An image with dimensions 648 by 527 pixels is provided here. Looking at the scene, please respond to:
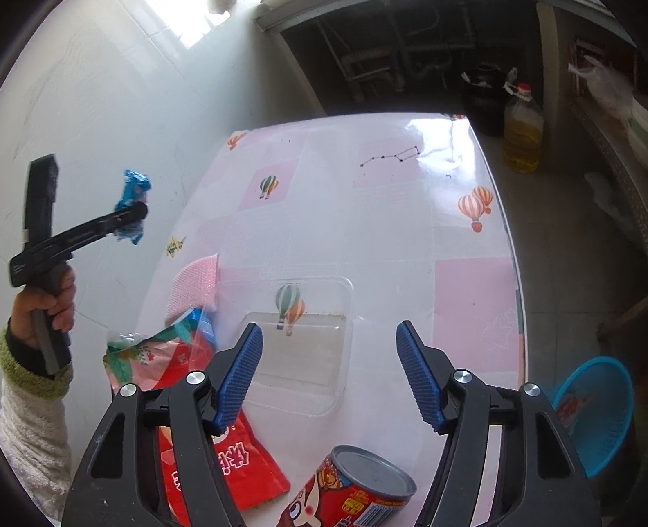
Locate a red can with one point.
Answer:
(358, 491)

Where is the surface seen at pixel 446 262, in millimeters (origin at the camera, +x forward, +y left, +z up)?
(185, -99, 1)

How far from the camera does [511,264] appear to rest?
158mm

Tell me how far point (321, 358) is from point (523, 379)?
0.156 metres

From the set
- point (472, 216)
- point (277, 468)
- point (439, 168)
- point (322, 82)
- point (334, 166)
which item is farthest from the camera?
point (322, 82)

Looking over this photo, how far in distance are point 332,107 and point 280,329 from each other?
4.054 ft

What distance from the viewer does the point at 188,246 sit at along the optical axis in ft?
1.178

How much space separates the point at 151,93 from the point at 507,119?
1.074 m

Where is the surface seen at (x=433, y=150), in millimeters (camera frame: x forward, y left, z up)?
(253, -128, 134)

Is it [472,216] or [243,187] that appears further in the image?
[243,187]

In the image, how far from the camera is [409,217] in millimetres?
221

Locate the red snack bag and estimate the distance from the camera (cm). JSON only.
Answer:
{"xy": [239, 459], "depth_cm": 15.5}

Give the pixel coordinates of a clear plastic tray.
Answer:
(292, 344)

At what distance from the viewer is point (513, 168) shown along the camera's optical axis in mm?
693

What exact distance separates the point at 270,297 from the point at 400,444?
6.91 inches

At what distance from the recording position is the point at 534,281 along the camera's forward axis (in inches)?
20.11

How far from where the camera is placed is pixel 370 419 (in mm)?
149

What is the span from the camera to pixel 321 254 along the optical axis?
24.2 cm

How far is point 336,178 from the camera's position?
11.53 inches

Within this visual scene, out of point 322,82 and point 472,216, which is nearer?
point 472,216

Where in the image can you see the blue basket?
(599,410)
